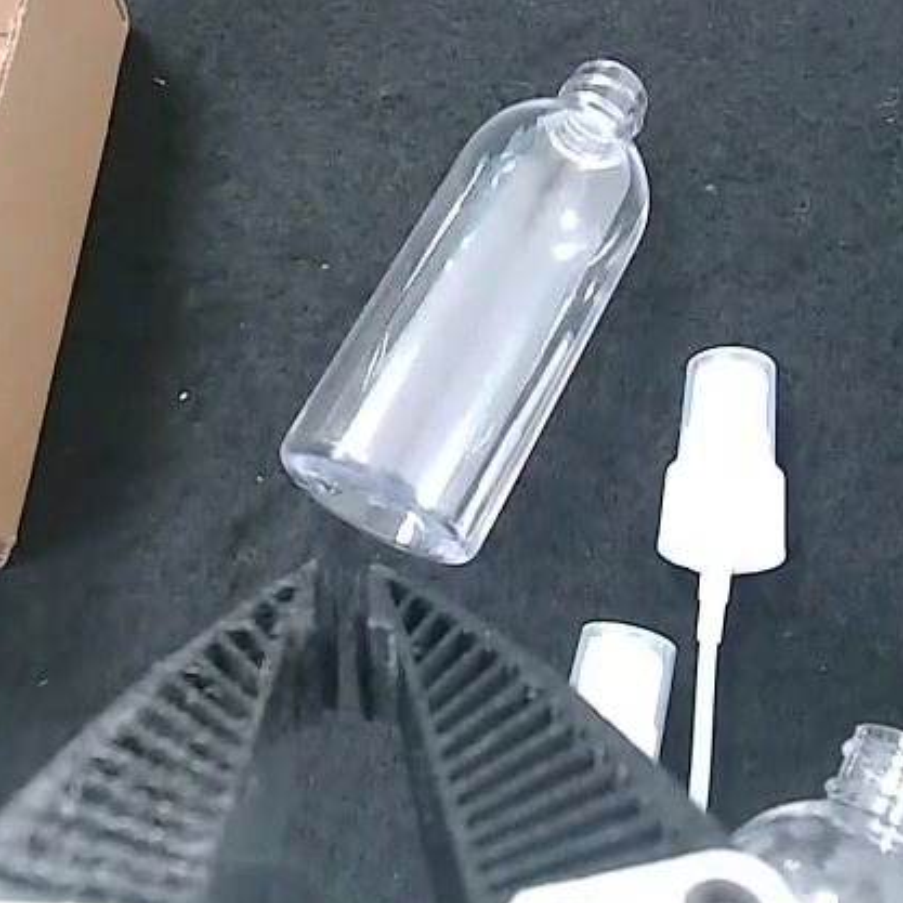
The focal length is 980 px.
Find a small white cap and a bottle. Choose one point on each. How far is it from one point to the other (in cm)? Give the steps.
Small white cap: pixel (724, 479), depth ≈ 18.8 cm
Bottle: pixel (412, 440), depth ≈ 17.8 cm
Offset across the image ≈ 6.0 cm
Depth offset = 18.8 − 17.8 = 1.0 cm
Total distance = √(offset across the image² + depth offset²) = √(6.0² + 1.0²) = 6.1 cm
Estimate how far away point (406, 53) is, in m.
0.25
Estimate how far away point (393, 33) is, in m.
0.25
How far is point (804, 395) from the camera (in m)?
0.21
